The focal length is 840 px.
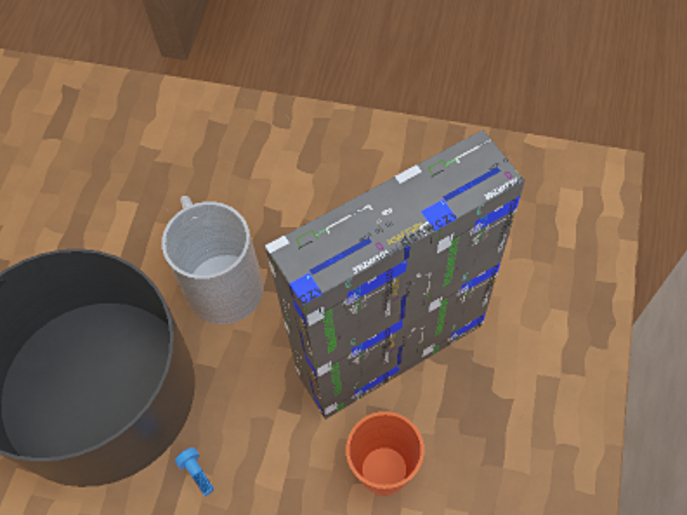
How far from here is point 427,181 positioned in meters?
0.624

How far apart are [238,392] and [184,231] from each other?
0.556 feet

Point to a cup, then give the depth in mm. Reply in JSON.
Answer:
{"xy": [384, 451], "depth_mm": 812}

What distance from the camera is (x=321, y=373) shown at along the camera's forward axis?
0.718m

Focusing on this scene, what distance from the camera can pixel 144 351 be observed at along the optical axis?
2.851ft

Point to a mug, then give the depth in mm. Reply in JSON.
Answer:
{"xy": [214, 250], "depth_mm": 904}

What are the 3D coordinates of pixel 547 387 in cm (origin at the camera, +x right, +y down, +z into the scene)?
(20.5, 13.1, 83.9)

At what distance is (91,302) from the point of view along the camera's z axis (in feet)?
2.922

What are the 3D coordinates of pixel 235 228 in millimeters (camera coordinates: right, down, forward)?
(-108, -29, 851)

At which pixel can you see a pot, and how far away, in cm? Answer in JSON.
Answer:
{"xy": [59, 356], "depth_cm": 87.0}

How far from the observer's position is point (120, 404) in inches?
33.22

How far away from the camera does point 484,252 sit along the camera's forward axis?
2.293 ft

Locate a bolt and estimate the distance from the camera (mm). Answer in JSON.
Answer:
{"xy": [195, 469], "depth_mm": 798}

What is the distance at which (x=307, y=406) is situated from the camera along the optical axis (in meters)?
0.840

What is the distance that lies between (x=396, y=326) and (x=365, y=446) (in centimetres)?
13.6

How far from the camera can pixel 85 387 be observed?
853 millimetres
